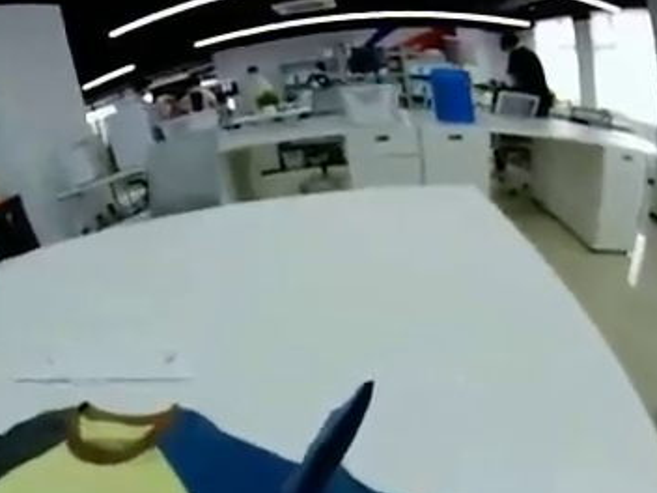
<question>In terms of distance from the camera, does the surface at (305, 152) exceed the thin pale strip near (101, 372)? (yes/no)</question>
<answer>yes</answer>
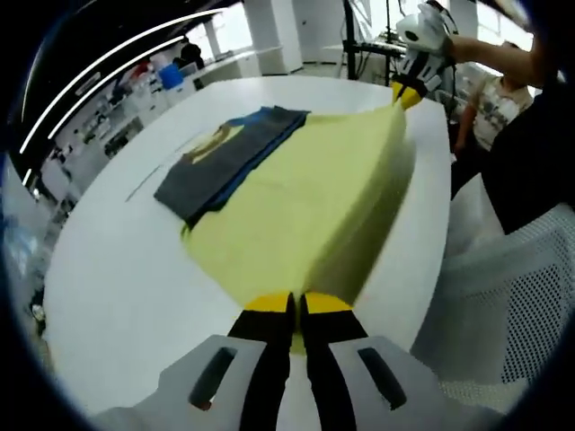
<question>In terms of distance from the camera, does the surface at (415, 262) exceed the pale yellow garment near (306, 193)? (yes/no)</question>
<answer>no</answer>
